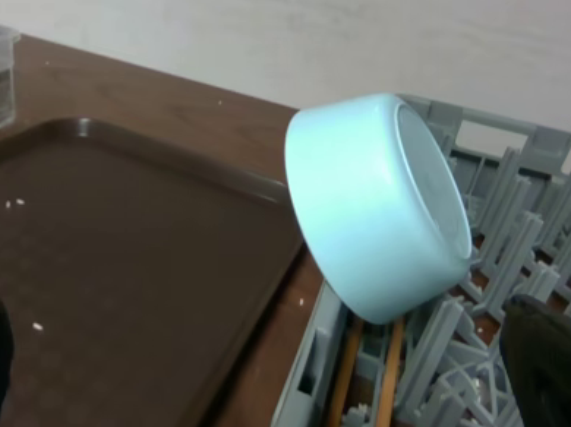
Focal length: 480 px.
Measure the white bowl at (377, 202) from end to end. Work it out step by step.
Real size ≈ 10.0 cm
Edges: (337, 104), (417, 304)
Size in the image = √((417 − 337)² + (304 − 104)²) = 215 px
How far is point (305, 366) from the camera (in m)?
0.185
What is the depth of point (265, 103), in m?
0.649
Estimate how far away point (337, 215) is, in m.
0.201
